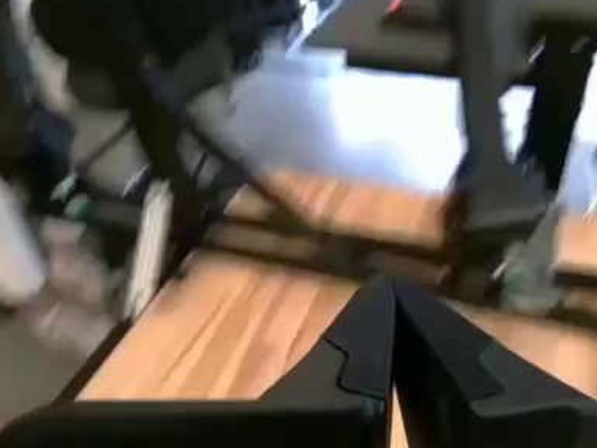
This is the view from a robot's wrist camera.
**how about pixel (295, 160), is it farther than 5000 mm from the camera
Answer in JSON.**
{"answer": false}

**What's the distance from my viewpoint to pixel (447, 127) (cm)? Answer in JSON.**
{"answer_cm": 214.0}

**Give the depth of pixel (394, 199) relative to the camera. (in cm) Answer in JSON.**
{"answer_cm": 69.3}

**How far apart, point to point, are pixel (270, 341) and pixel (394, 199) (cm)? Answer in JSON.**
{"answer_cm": 27.3}

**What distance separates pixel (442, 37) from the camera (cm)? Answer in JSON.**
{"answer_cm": 73.6}

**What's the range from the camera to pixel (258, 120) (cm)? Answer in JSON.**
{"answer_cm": 240.5}

